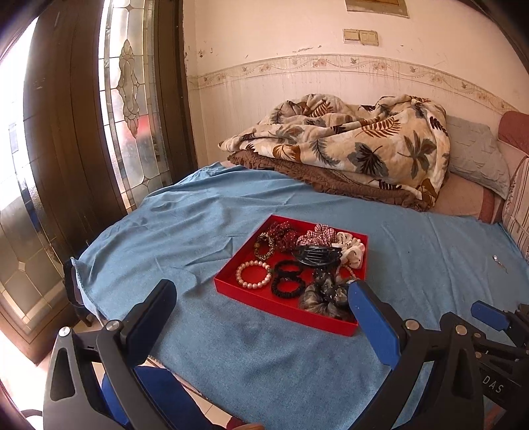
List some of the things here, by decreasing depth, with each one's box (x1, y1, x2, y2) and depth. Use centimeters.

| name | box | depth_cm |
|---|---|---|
| leaf print blanket | [219, 94, 450, 207] | 50.4 |
| beaded bracelet | [254, 233, 275, 261] | 42.2 |
| red checkered scrunchie | [297, 224, 336, 246] | 40.1 |
| white scrunchie | [332, 232, 365, 269] | 35.6 |
| black hair tie | [274, 260, 305, 279] | 35.2 |
| black hair tie | [271, 276, 306, 299] | 32.3 |
| red box | [214, 215, 368, 336] | 31.0 |

